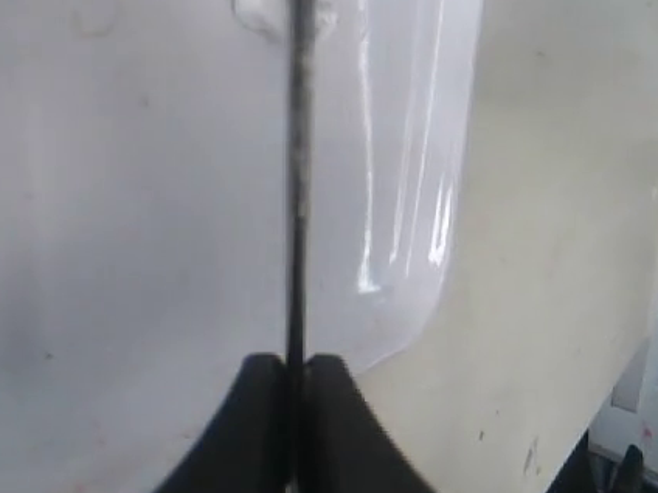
* **tray pixel:** column 27, row 179
